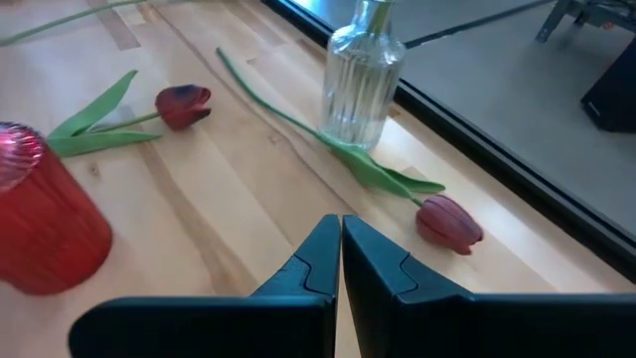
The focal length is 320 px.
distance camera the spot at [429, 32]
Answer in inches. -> Estimated at 90.0 inches.
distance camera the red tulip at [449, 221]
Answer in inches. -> Estimated at 8.5 inches.
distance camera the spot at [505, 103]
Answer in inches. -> Estimated at 71.5 inches.
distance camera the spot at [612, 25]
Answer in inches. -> Estimated at 98.2 inches.
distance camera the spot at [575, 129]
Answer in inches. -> Estimated at 68.0 inches.
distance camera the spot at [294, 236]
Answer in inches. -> Estimated at 9.1 inches.
